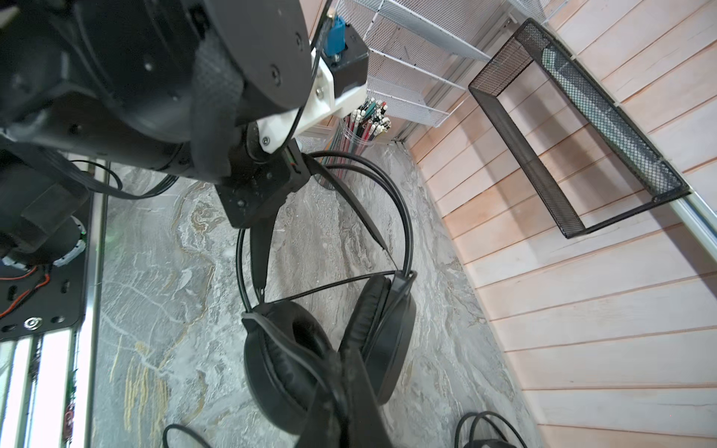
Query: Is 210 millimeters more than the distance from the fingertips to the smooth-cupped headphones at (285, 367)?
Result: yes
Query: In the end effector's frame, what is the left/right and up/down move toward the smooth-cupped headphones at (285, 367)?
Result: 41 millimeters left / 96 millimeters down
